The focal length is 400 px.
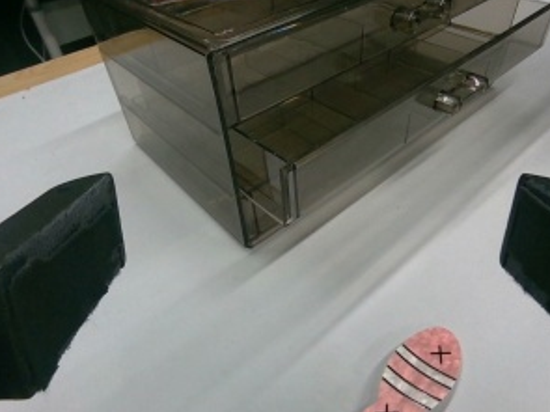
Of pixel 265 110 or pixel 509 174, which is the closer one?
pixel 265 110

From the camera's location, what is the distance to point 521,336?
160mm

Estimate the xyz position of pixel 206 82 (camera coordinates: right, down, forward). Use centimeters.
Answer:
(-2.5, -4.5, 14.7)

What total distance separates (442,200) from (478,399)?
10.7 centimetres

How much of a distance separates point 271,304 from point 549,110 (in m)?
0.240

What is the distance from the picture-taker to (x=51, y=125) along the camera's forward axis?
0.309 meters

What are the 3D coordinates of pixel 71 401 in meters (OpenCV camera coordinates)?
(-0.078, 0.075, 0.156)

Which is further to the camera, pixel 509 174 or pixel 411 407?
pixel 509 174

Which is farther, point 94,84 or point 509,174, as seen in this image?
point 94,84

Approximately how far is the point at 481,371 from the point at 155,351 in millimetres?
129

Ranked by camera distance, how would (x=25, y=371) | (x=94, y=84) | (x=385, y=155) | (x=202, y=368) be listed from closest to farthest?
(x=25, y=371) < (x=202, y=368) < (x=385, y=155) < (x=94, y=84)

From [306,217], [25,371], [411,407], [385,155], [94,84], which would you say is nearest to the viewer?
[25,371]

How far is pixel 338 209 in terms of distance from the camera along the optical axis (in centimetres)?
22.1

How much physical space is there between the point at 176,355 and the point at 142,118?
13.4 cm

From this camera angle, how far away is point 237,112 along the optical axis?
157mm

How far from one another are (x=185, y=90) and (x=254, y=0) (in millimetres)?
103

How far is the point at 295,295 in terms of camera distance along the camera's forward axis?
0.183m

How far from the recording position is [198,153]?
19.0 centimetres

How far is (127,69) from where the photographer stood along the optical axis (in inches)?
8.27

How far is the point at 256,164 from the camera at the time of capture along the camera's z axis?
17.5 centimetres

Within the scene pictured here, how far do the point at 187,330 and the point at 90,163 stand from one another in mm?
152

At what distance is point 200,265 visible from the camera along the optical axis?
200 millimetres

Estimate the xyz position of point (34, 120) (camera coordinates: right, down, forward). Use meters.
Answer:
(-0.189, -0.067, 0.317)
